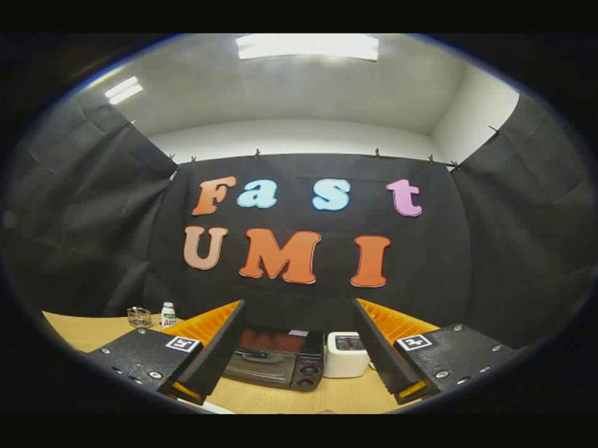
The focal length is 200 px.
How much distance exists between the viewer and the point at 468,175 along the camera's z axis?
35.37 inches

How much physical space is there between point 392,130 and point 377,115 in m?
0.29

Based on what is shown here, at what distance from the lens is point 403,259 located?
0.87m

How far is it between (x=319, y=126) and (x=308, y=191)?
1571 millimetres

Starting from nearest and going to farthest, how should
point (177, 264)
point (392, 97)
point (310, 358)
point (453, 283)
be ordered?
point (310, 358) < point (453, 283) < point (177, 264) < point (392, 97)

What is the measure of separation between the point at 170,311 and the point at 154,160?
112.4cm

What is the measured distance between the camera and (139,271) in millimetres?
911

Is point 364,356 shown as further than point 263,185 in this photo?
No

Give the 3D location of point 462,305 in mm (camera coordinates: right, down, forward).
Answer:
(847, 473, 710)

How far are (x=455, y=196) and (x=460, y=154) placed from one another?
4.420ft

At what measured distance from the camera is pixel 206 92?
1718 mm

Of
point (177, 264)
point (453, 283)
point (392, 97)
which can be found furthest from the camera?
point (392, 97)

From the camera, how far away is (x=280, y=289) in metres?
0.90

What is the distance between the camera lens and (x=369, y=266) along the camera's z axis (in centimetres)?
88.6

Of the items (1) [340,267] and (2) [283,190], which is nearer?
(1) [340,267]

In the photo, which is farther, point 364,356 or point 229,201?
point 229,201

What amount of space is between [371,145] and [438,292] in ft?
6.14

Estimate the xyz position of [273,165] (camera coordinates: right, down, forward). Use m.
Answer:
(-0.151, -0.402, 1.173)

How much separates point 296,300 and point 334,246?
0.34 meters

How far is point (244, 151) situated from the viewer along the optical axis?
6.682 feet

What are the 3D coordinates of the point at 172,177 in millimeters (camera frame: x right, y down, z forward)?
(-910, -394, 1237)

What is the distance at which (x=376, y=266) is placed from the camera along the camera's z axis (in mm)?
881

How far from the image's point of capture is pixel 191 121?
214.6 cm
